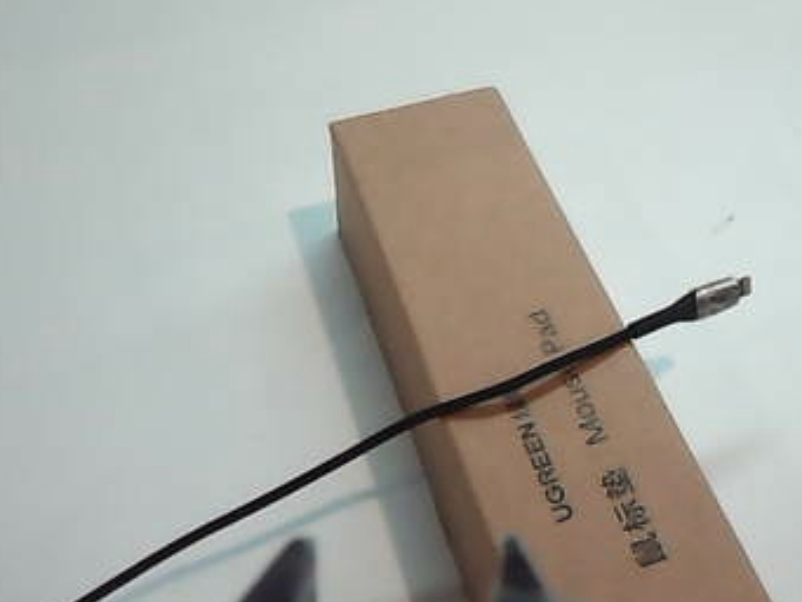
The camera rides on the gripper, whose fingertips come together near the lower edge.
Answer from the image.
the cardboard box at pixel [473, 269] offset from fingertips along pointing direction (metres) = 0.221
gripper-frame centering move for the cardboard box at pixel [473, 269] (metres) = left 0.005, down 0.124
